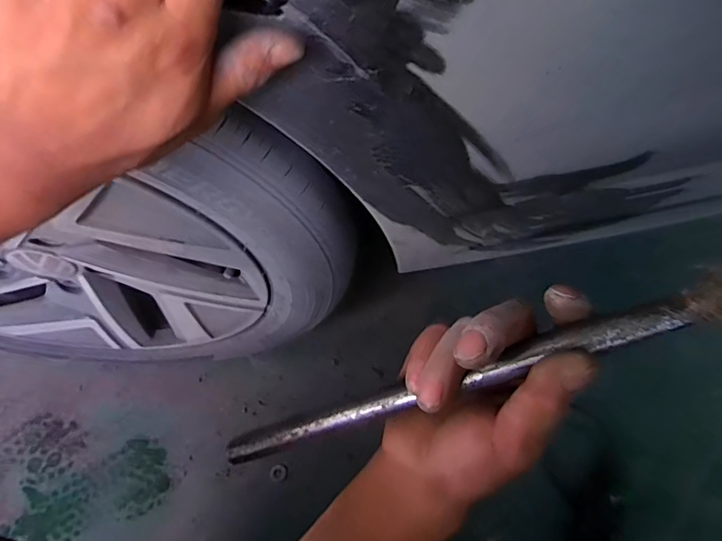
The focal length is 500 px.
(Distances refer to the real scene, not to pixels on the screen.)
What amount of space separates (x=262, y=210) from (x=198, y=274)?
0.604 ft

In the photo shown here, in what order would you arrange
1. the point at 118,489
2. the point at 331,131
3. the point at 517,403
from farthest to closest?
the point at 118,489 > the point at 331,131 > the point at 517,403

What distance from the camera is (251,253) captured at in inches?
18.65

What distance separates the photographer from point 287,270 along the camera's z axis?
501 millimetres

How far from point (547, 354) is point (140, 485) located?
0.69 metres

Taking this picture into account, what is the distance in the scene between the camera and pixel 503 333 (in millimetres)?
229

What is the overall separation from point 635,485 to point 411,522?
0.72 metres

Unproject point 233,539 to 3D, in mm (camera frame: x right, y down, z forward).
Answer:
(-170, 363, 683)

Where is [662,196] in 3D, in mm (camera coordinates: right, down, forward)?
(283, -70, 446)

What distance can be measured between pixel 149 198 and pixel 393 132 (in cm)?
21.5

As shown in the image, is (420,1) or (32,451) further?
(32,451)

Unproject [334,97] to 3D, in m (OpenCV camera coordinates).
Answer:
(-0.014, -0.098, 0.281)

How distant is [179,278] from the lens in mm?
571

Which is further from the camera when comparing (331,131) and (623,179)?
(623,179)

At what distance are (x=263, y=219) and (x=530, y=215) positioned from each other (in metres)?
0.24

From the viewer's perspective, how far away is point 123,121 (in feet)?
0.72

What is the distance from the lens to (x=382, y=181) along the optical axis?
0.36 m

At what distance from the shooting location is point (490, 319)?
233mm

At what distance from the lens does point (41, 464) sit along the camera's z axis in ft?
2.50

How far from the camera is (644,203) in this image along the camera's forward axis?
0.45m

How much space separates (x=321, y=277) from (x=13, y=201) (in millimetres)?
322

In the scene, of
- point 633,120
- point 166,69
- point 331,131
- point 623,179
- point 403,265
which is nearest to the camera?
point 166,69

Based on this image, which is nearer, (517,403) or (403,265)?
(517,403)
